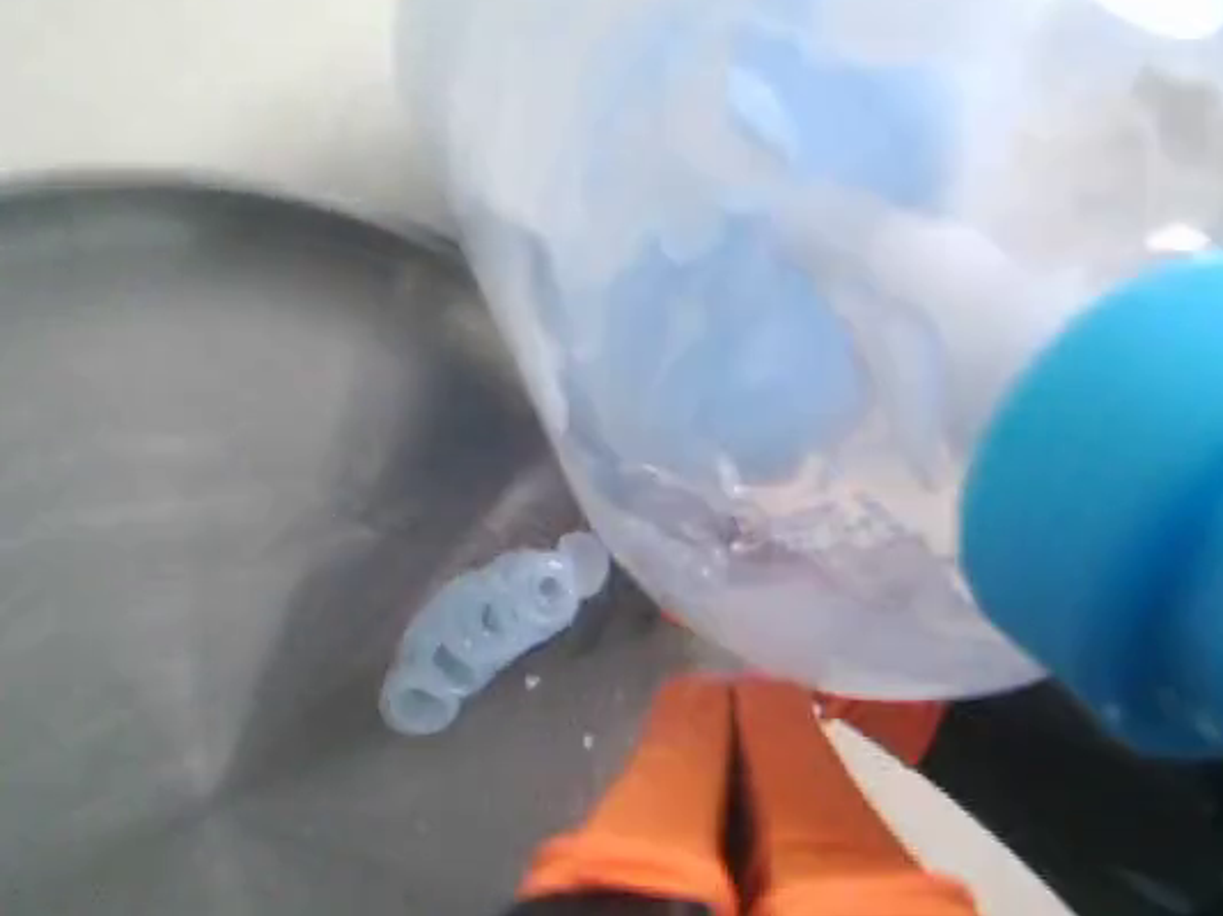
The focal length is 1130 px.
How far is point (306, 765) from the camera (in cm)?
25.2
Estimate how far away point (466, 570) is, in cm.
26.2
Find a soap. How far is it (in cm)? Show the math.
Position in the image: (485, 630)
Opposite edges: (451, 581), (515, 658)
Span in the image = √((515 − 451)² + (658 − 581)²) = 100 px
Actual span ≈ 2.4 cm
Distance from the camera = focal length × actual span ÷ span in the image = 1130 × 2.4 ÷ 100 = 27.1 cm
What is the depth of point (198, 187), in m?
0.235
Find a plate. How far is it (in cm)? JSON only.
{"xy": [205, 538], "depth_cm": 24.6}
